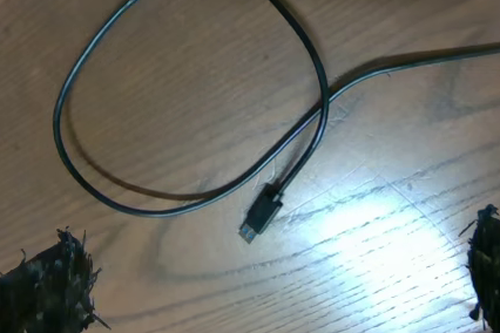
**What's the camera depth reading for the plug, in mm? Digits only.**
259

